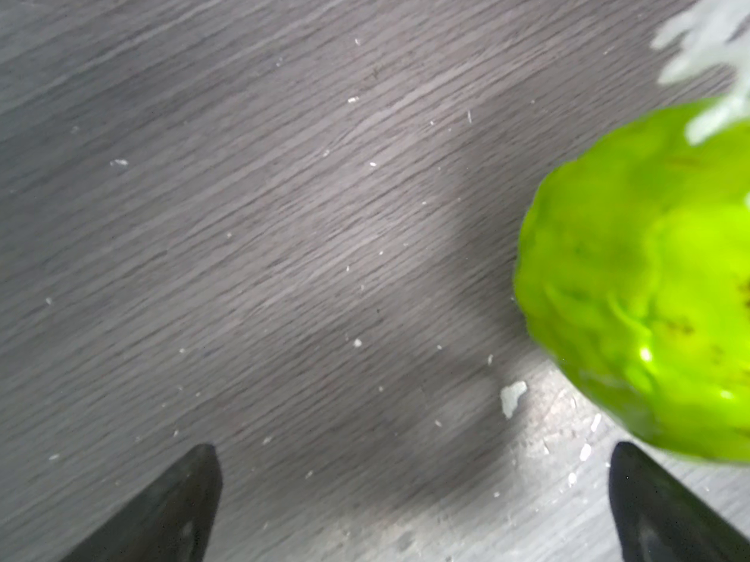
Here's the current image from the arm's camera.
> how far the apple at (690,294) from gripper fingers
approximately 7.0 centimeters
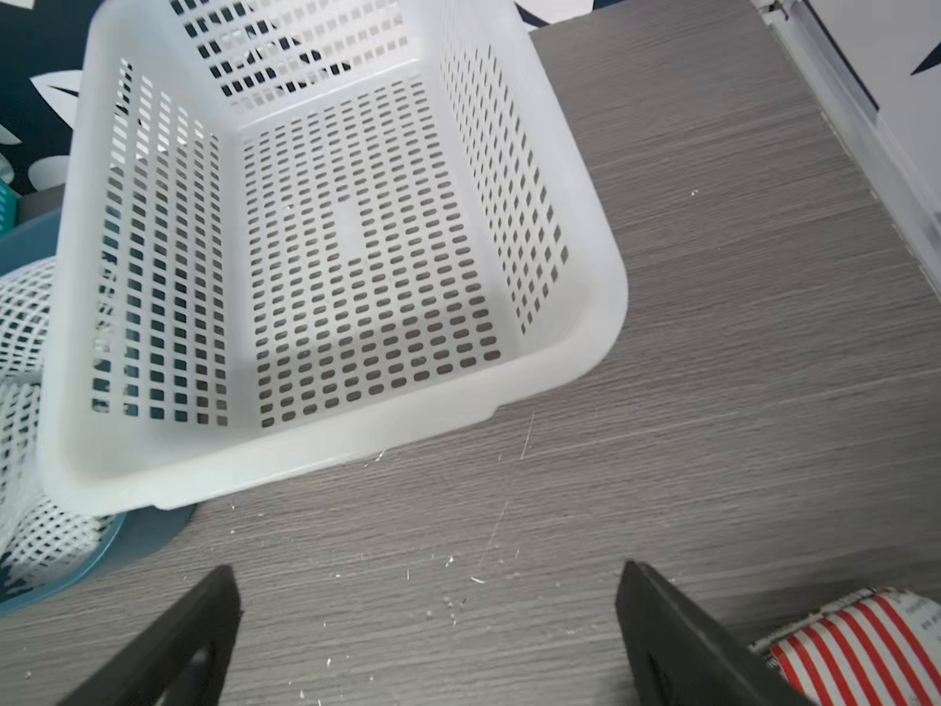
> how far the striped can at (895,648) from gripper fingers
approximately 20.8 centimeters
